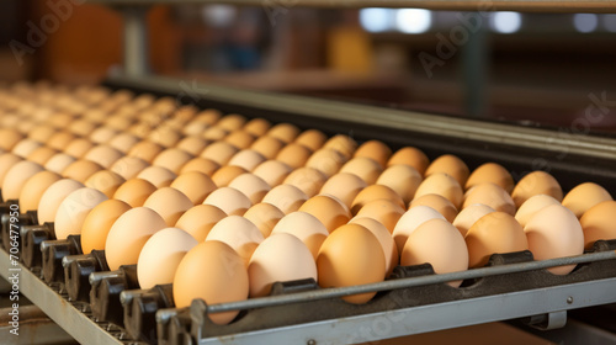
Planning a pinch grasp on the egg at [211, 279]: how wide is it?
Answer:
1.9 inches
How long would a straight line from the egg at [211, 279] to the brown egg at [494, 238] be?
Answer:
8.3 inches
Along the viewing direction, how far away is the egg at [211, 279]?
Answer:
31.6 inches
